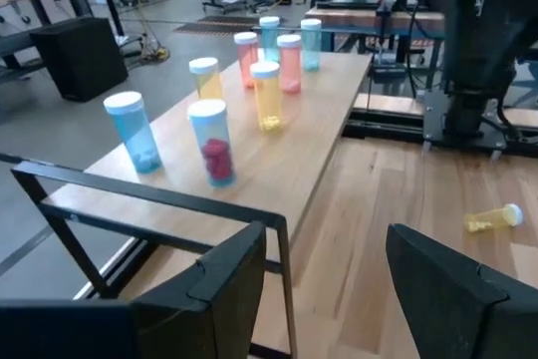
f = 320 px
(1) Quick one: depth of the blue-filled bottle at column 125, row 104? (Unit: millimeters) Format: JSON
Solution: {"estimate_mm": 231}
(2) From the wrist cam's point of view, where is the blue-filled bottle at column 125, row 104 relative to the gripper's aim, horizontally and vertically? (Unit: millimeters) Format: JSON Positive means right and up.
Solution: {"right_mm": -139, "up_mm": 29}
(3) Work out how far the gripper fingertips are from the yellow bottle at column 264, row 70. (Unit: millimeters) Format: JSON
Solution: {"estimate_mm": 208}
